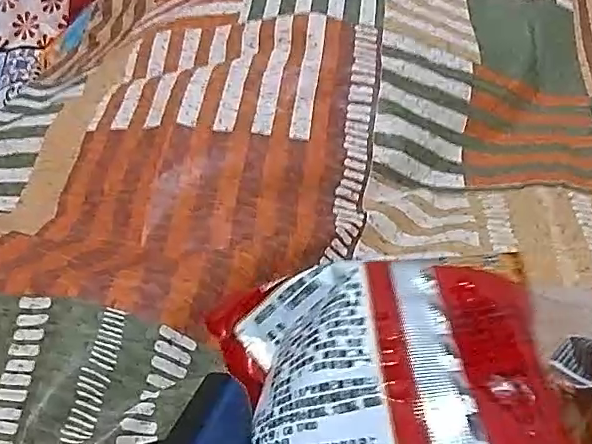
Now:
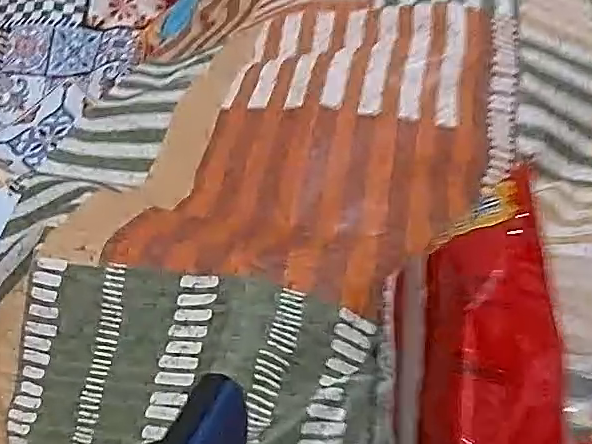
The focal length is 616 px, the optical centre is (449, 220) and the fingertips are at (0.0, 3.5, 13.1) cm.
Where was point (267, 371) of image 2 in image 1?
[89, 388]
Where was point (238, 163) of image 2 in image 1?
[97, 186]
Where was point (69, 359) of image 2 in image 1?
out of view
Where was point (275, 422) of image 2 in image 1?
[94, 436]
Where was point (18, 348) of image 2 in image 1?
out of view
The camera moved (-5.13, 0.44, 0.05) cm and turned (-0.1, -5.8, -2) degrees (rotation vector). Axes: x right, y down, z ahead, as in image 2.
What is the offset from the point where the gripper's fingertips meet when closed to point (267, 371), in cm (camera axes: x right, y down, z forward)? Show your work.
Same point in image 1: (89, 388)
Lens distortion: too large to triangulate
Depth ≈ 20.4 cm
Right of the camera ≈ -6.3 cm
Down from the camera ≈ 5.3 cm
From the fingertips = (right, down, depth) − fingertips = (-6.3, 5.3, 20.4) − (0.0, 3.5, 13.1) = (-6.3, 1.8, 7.3) cm
Between the fingers? no
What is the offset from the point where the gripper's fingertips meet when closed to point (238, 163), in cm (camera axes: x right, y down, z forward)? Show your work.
Same point in image 1: (97, 186)
Lens distortion: too large to triangulate
Depth ≈ 33.6 cm
Right of the camera ≈ -12.0 cm
Down from the camera ≈ -3.3 cm
From the fingertips = (right, down, depth) − fingertips = (-12.0, -3.3, 33.6) − (0.0, 3.5, 13.1) = (-12.0, -6.8, 20.5) cm
Between the fingers? no
